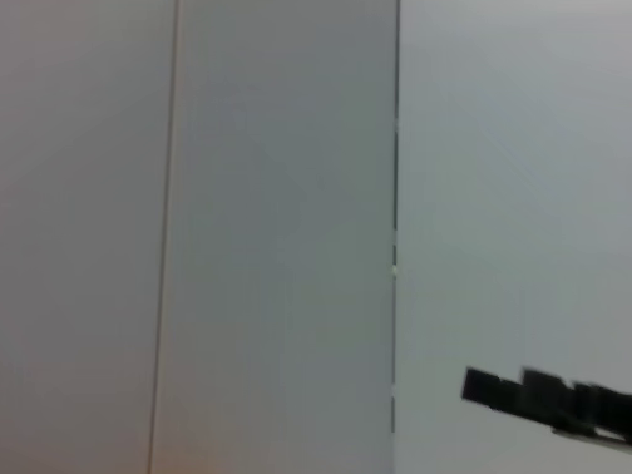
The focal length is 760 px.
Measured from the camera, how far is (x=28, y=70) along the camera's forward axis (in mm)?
553

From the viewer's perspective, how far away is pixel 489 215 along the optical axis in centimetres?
93.7

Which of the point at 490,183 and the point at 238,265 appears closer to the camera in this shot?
the point at 238,265

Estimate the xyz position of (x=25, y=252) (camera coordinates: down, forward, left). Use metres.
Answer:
(0.011, 0.539, 0.204)

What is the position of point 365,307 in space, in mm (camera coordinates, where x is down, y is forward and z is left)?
(86, 927, -60)

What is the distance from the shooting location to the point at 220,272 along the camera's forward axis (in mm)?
711

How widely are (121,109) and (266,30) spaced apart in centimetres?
23.2

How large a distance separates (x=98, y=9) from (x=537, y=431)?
63.4 cm

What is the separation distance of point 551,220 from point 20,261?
0.602 m

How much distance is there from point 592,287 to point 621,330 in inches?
2.19

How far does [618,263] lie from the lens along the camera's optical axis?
2.788 ft

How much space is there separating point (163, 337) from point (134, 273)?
6.2cm

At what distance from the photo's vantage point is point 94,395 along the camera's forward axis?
1.900ft

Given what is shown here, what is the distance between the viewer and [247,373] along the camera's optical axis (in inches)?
28.85

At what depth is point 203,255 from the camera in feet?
2.278

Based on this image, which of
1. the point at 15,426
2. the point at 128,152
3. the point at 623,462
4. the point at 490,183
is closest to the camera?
the point at 15,426

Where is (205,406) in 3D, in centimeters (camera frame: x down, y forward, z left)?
(15.3, 68.0, 10.0)

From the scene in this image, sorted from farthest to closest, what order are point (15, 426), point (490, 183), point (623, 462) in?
point (490, 183), point (623, 462), point (15, 426)

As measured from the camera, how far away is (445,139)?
3.229 feet

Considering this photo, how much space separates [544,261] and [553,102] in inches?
7.49

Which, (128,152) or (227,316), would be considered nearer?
(128,152)

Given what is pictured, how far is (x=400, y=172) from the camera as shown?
101.0 cm

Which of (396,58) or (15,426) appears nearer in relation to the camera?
(15,426)
